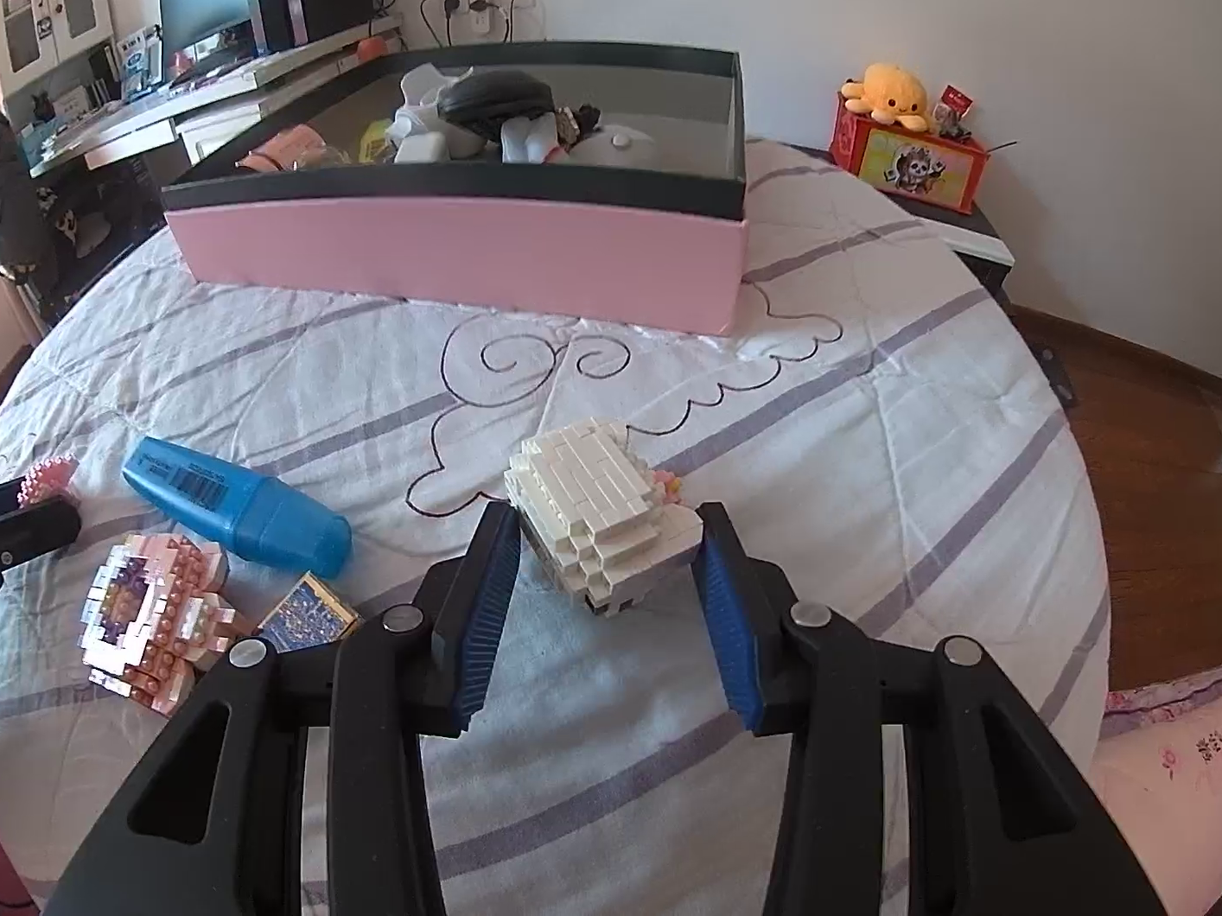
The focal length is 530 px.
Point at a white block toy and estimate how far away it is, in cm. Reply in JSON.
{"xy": [608, 531], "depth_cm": 9.8}
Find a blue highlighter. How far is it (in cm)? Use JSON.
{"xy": [253, 516], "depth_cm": 11.9}
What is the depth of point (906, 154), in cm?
90.2
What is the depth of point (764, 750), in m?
0.091
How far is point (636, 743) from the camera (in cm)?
9.5
